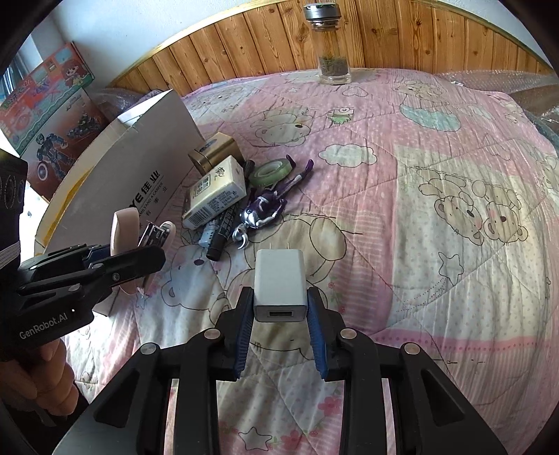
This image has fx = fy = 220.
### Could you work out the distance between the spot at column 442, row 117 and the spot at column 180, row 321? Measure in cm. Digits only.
45.3

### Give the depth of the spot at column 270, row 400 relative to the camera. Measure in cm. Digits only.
12.7

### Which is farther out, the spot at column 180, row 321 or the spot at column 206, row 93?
spot at column 206, row 93

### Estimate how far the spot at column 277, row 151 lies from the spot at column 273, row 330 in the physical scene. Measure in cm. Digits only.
21.3

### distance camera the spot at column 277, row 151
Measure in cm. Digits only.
26.5

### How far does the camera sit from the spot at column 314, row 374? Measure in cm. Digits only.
13.1

